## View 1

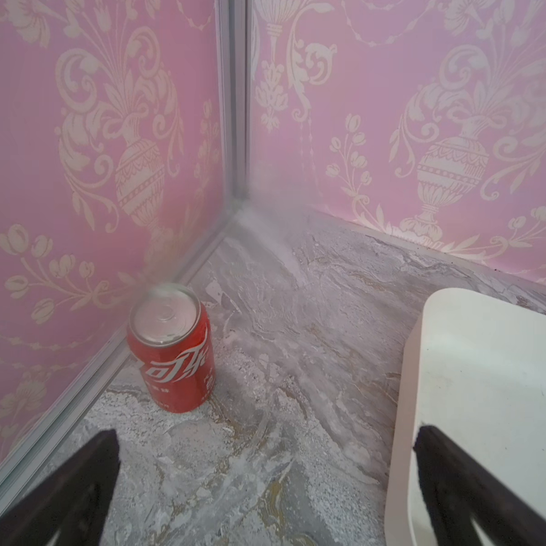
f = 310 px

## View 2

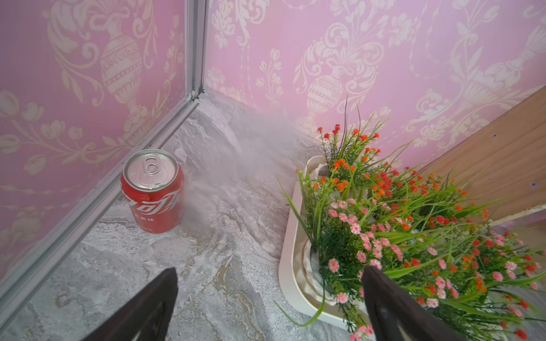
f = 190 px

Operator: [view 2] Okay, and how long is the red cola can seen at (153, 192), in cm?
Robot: roughly 11 cm
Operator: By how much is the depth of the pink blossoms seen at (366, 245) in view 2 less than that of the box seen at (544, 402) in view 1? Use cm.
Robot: 13 cm
